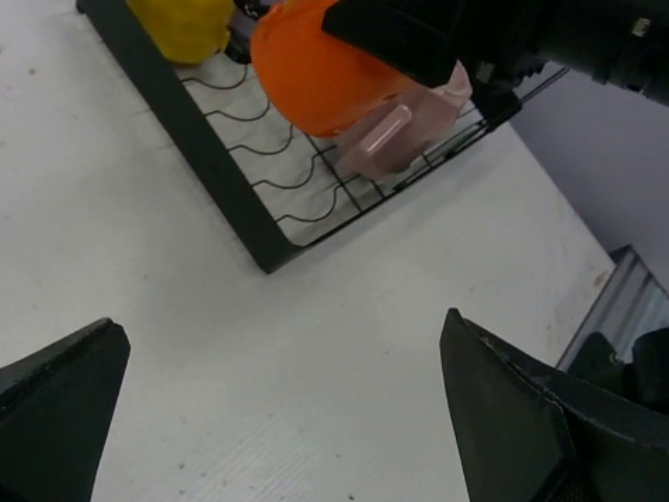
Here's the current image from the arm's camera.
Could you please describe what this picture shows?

The picture shows a pale, speckled surface with a dark wire rack holding several colourful objects, viewed between two dark gripper fingers, with dark robotic equipment at the upper right.

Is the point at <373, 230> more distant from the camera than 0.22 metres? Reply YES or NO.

YES

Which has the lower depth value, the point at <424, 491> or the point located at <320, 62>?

point located at <320, 62>

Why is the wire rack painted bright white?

The wire rack is not white; it is dark, nearly black.

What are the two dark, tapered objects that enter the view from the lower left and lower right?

The gripper's fingers.

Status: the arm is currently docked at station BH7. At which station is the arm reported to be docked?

Station BH7.

